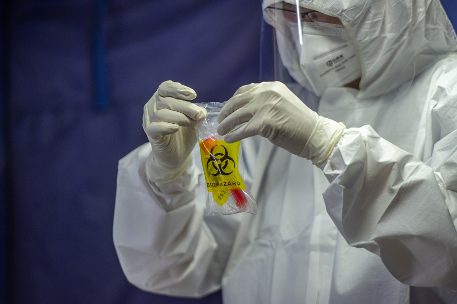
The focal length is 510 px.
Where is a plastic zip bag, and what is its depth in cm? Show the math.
Pixel: (222, 168)
Opposite edges: (205, 103), (234, 212)
Span in pixels = sqrt((234 - 205)^2 + (212 - 103)^2) = 113 px
Actual span ≈ 16.0 cm
Distance from the camera = focal length * actual span / span in pixels = 510 * 16.0 / 113 = 72.2 cm
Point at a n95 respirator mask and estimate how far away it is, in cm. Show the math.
Pixel: (322, 57)
Opposite edges: (285, 44), (360, 76)
Span in pixels = sqrt((360 - 285)^2 + (76 - 44)^2) = 82 px
Actual span ≈ 13.2 cm
Distance from the camera = focal length * actual span / span in pixels = 510 * 13.2 / 82 = 82.1 cm
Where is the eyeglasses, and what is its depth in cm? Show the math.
Pixel: (304, 17)
Opposite edges: (266, 12), (341, 23)
Span in pixels = sqrt((341 - 266)^2 + (23 - 12)^2) = 76 px
Actual span ≈ 12.4 cm
Distance from the camera = focal length * actual span / span in pixels = 510 * 12.4 / 76 = 83.2 cm
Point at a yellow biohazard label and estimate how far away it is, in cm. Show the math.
Pixel: (221, 168)
Opposite edges: (216, 140), (226, 201)
Span in pixels = sqrt((226 - 216)^2 + (201 - 140)^2) = 62 px
Actual span ≈ 8.6 cm
Distance from the camera = focal length * actual span / span in pixels = 510 * 8.6 / 62 = 70.7 cm
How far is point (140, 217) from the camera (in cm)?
88.8
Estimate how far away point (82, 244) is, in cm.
109.5
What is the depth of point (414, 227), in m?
0.663
